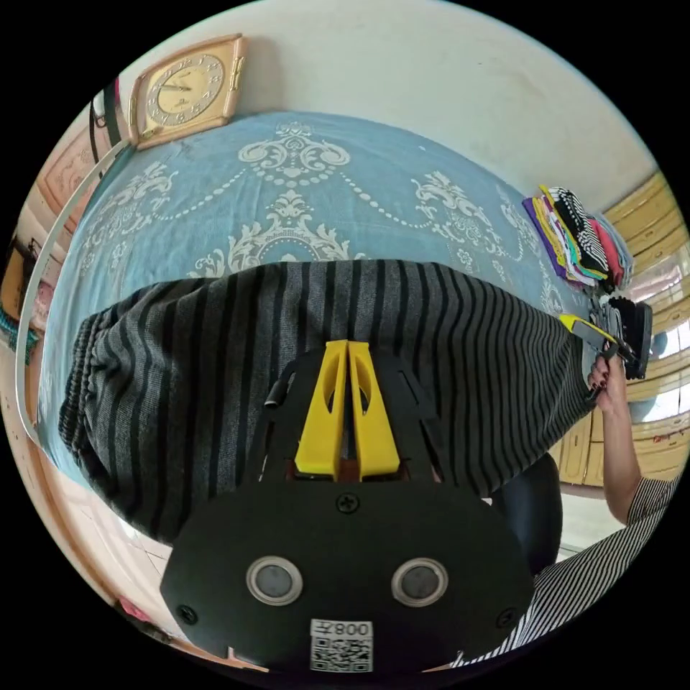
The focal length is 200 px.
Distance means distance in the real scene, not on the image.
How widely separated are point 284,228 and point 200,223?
169 millimetres

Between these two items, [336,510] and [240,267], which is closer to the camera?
[336,510]

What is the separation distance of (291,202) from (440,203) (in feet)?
1.262

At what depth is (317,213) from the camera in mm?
324

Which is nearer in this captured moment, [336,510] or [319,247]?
[336,510]

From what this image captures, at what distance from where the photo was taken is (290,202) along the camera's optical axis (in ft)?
1.040

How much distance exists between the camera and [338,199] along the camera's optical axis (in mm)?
342

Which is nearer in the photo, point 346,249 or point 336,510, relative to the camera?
point 336,510

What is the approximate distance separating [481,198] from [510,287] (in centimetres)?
37.6

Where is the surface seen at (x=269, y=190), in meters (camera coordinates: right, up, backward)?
(-0.162, 0.328, -0.312)

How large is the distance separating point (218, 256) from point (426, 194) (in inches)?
20.17

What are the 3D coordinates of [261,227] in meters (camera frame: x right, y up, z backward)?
(-0.153, 0.217, -0.295)

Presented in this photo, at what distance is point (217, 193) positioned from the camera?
28.6cm

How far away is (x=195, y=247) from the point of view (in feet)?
0.857

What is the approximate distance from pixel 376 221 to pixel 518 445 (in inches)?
19.84

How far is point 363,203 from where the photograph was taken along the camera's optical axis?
35.4cm

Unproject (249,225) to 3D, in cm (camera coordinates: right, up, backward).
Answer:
(-17.6, 22.3, -29.0)

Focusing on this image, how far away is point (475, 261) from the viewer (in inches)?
15.85

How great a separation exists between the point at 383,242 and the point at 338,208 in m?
0.114

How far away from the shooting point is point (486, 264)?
1.355 feet

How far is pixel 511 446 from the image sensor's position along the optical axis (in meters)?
0.257
